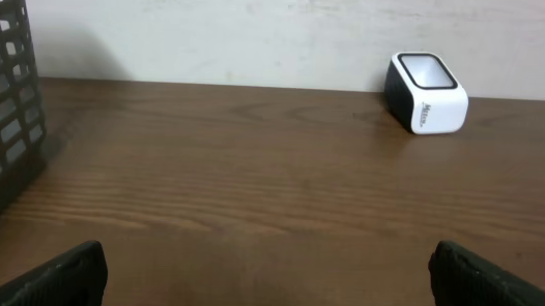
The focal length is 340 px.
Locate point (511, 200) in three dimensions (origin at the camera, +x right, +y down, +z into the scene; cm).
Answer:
(26.9, 5.3, 38.4)

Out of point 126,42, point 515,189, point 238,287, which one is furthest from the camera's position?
point 126,42

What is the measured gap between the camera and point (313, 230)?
1.070ft

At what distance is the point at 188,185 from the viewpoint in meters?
0.37

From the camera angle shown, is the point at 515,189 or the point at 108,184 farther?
the point at 515,189

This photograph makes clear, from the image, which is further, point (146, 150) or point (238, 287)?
point (146, 150)

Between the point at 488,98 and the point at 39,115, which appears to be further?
the point at 488,98

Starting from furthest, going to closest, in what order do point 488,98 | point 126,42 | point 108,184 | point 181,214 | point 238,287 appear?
point 488,98 → point 126,42 → point 108,184 → point 181,214 → point 238,287

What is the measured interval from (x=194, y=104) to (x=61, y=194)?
23.9 cm

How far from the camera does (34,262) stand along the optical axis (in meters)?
0.27

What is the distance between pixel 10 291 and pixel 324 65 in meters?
0.55

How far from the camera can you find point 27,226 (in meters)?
0.30

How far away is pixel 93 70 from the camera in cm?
56.2

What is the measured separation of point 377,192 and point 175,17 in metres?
0.40

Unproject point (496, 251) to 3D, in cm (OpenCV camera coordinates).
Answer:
(20.9, 9.2, 31.8)

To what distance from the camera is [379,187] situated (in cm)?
38.7

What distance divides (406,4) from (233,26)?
27.2 centimetres

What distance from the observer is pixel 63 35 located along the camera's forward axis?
0.53 metres

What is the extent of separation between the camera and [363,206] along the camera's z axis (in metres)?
0.36

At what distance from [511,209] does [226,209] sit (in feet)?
1.01

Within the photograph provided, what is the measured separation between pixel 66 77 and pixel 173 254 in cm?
44.5

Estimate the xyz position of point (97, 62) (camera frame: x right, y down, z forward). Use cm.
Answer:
(-29.5, -15.3, 55.3)

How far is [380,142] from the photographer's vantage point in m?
0.47
